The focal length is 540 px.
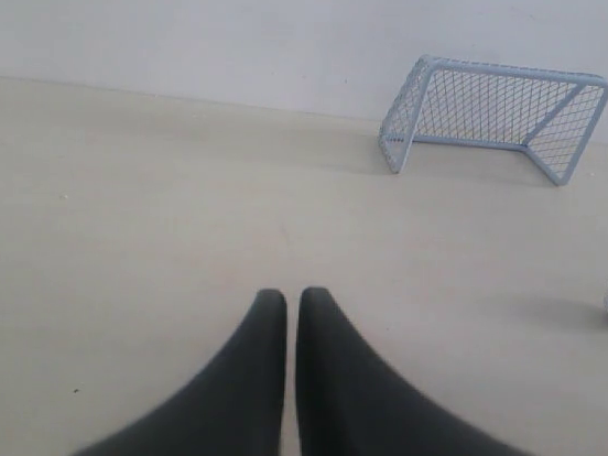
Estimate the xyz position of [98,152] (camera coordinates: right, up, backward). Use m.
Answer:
(-0.210, 0.077, -0.550)

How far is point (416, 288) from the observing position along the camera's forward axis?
436mm

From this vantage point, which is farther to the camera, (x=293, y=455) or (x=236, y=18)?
(x=236, y=18)

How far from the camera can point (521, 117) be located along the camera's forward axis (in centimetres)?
67.5

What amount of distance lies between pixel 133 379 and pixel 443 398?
194 millimetres

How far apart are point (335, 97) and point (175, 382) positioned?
46.7 centimetres

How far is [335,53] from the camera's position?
26.22 inches

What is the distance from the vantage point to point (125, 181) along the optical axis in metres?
0.510

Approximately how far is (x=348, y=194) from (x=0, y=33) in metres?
0.458

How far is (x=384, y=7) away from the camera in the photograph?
0.633 m

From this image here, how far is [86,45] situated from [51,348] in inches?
17.20

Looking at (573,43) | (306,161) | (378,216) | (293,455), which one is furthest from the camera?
(573,43)

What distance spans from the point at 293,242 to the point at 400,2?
0.345 meters

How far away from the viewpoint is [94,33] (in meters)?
0.639

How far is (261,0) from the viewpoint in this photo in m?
0.623

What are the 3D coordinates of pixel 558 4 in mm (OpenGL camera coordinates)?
(299, 262, -640)

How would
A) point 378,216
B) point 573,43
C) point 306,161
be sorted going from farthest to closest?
point 573,43
point 306,161
point 378,216

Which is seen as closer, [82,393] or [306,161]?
[82,393]

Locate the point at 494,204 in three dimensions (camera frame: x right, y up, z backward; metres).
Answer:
(0.198, 0.025, -0.570)

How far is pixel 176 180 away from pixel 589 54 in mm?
533

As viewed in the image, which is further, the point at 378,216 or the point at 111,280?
the point at 378,216

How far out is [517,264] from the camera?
0.480m

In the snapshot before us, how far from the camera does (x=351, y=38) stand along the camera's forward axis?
655 mm
